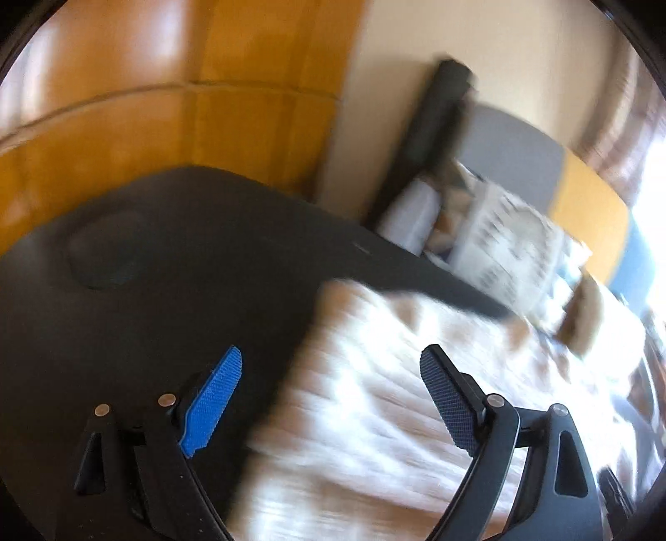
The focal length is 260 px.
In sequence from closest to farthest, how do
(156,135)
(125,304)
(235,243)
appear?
(125,304) < (235,243) < (156,135)

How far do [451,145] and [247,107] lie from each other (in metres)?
0.627

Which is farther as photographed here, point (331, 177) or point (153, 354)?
point (331, 177)

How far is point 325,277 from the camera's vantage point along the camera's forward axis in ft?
0.725

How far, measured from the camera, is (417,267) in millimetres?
266

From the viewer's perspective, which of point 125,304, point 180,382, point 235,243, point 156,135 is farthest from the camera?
point 156,135

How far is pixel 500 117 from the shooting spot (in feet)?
1.780

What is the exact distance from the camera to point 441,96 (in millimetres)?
633

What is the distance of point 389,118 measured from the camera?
35.13 inches

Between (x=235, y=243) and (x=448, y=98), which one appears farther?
(x=448, y=98)

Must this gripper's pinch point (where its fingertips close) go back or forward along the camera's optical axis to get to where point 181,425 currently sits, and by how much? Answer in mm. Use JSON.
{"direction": "back", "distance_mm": 76}

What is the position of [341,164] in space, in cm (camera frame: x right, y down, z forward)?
(5.9, -53.3, 111.7)

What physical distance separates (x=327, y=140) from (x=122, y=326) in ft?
3.663

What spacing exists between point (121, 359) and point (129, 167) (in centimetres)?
47.8

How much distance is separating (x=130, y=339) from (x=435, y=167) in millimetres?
890

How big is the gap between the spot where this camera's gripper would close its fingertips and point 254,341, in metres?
0.058

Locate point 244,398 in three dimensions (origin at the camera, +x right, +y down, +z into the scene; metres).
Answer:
(-0.048, 0.069, 0.129)

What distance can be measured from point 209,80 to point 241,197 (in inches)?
16.18

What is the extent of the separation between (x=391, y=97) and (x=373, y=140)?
0.217 metres

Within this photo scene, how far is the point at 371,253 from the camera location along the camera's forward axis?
10.40 inches

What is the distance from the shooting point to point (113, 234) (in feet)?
0.668

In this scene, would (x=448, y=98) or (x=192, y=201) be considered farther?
(x=448, y=98)

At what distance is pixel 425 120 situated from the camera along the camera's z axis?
68.8 cm

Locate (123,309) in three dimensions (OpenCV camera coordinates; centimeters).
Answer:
(-15.7, 2.4, 14.7)

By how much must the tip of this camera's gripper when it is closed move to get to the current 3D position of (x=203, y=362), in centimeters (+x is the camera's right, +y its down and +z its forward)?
(-7.8, 1.8, 0.8)

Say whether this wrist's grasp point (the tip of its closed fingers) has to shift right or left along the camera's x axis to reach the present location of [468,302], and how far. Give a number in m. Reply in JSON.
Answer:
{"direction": "right", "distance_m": 0.146}

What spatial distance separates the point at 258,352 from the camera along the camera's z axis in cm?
15.4
